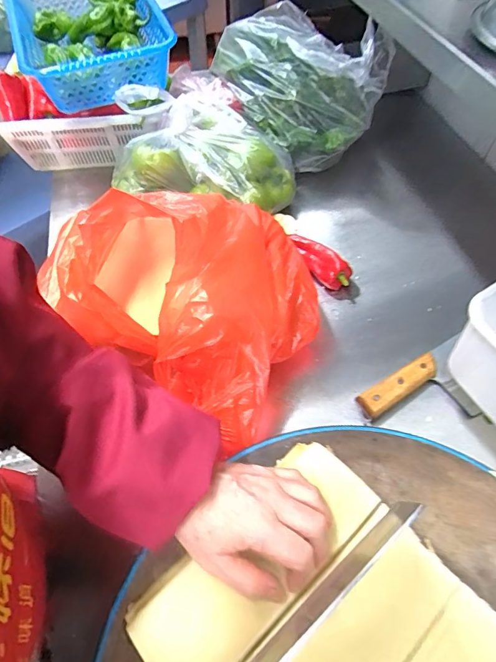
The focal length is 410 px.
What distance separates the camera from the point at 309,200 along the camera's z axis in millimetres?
721

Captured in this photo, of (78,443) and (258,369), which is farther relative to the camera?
(258,369)

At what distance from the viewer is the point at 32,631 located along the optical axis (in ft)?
0.780

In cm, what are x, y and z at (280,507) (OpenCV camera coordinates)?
(2.3, 12.4, 28.8)

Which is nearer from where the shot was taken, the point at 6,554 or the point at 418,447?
the point at 6,554

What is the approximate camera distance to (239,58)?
2.296 feet

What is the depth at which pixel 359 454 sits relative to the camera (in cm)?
37.6

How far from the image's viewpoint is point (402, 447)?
380 millimetres

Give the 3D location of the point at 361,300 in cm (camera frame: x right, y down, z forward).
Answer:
(16.0, -4.3, 57.6)

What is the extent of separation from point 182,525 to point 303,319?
0.263 meters

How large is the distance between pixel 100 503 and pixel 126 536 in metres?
0.038

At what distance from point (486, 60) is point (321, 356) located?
33.6 centimetres

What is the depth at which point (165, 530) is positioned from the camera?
290 mm

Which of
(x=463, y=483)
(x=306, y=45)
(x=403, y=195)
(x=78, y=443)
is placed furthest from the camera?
(x=403, y=195)

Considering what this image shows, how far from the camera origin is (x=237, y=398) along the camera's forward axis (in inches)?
15.77

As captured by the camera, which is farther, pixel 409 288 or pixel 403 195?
pixel 403 195

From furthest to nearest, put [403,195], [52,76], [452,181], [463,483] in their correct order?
1. [452,181]
2. [403,195]
3. [52,76]
4. [463,483]

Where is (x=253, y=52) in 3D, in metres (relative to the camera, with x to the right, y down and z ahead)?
(0.009, -0.463, 0.679)

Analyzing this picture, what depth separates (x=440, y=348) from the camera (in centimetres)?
49.6

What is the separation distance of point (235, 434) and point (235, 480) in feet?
0.324

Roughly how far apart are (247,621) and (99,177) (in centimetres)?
70.7

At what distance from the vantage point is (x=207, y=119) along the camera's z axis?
2.081ft

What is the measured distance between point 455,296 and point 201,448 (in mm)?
417
